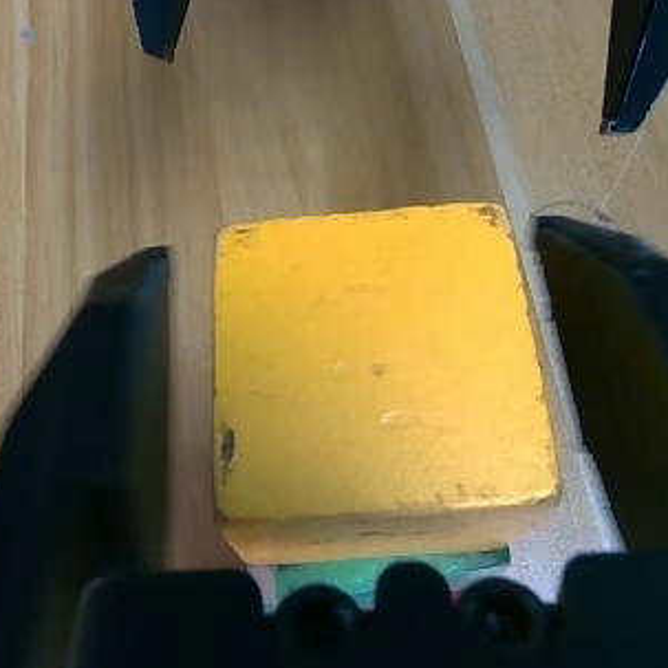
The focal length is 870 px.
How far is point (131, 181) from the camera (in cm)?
25.9
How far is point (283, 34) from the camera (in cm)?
28.1
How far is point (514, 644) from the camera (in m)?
0.060
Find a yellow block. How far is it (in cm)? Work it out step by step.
Location: (384, 428)
Edge pixels: (214, 397), (539, 370)
Apparent span = √((539 - 214)² + (397 - 370)²) = 326 px
Real span ≈ 4.0 cm
Depth = focal length × real span / apparent span = 870 × 4.0 / 326 = 10.7 cm
